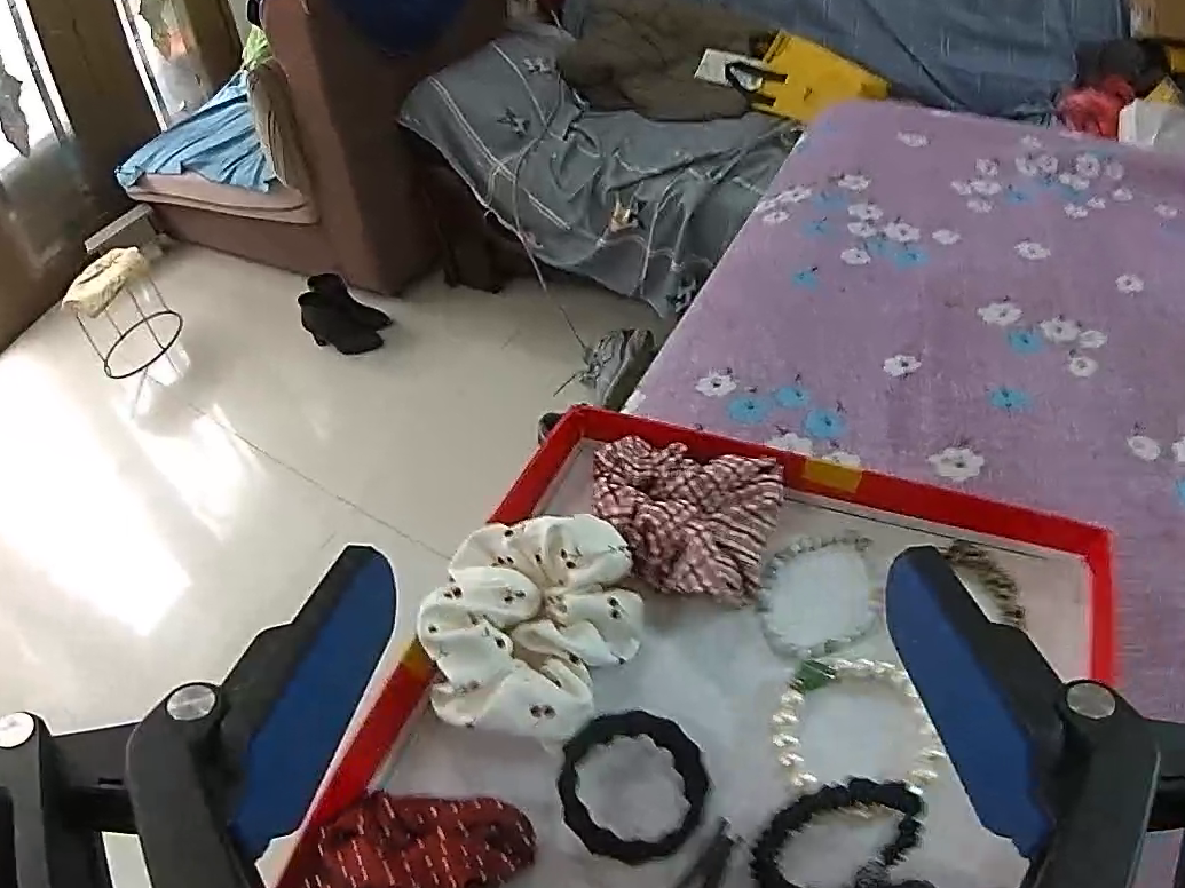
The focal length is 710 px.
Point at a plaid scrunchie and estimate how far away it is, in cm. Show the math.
Pixel: (688, 507)
Edges: (593, 506), (771, 534)
Apparent span = √((771 − 593)² + (534 − 506)²) = 180 px
Actual span ≈ 7.6 cm
Distance = focal length × actual span / apparent span = 710 × 7.6 / 180 = 30.0 cm
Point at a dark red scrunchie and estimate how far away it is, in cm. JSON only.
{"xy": [396, 887], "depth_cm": 16.4}
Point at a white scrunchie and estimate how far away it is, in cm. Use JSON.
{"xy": [535, 634], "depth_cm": 24.8}
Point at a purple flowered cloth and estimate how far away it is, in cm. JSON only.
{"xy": [1108, 307], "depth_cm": 40.5}
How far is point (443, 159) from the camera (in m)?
1.66
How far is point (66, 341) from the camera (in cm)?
207.2
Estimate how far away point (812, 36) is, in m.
1.49
